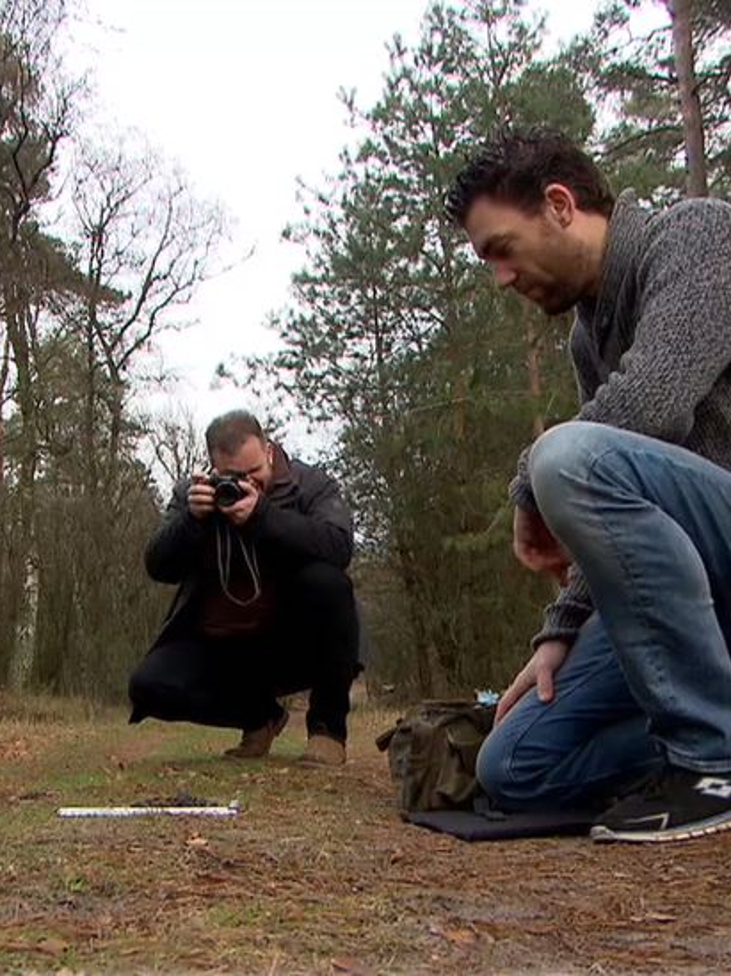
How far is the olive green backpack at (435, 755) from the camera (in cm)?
300.4
